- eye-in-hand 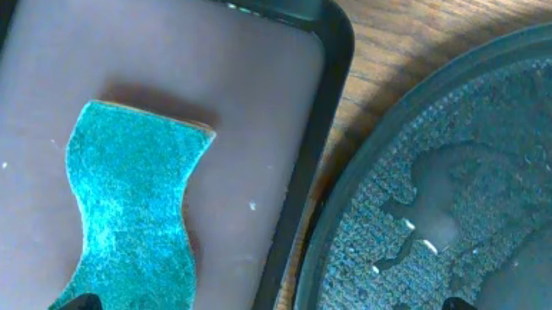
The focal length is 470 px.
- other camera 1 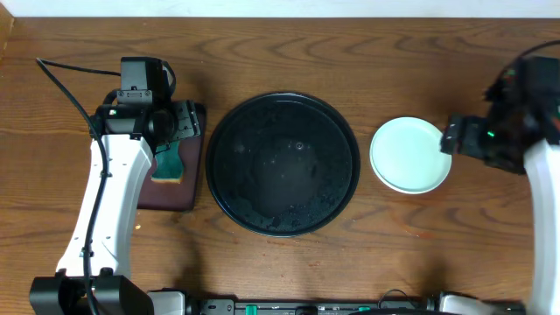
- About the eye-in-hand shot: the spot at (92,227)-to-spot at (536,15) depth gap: 4.9 cm
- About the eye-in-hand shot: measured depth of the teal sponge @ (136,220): 23.0 cm
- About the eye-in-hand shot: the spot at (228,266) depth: 26.0 cm
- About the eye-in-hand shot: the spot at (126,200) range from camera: 22.9 cm
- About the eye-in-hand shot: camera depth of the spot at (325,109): 24.5 cm
